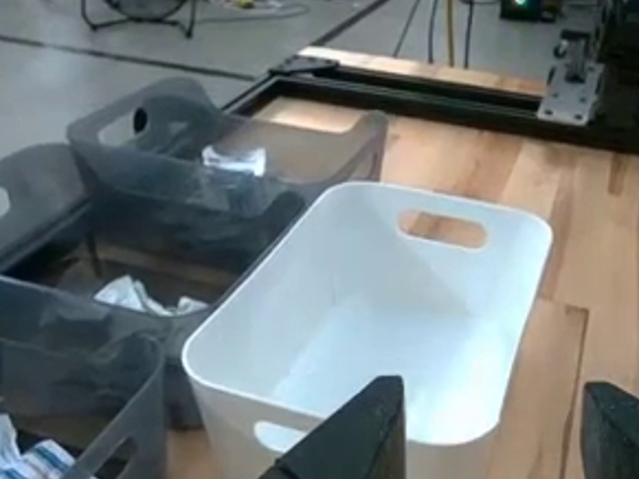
Determine the additional camera distance of pixel 536,64 over pixel 613,429.
a. 125.5 in
b. 284.1 in
c. 188.8 in
d. 427.5 in

a

Between pixel 198,387 and pixel 587,216, which is nearer the lens?
a. pixel 198,387
b. pixel 587,216

a

camera-to-pixel 58,223 minus camera-to-pixel 150,466?
a. 20.4 in
b. 33.9 in
c. 12.3 in
d. 7.4 in

d

Camera-to-pixel 161,141 range?
a. 39.3 in
b. 24.1 in

b

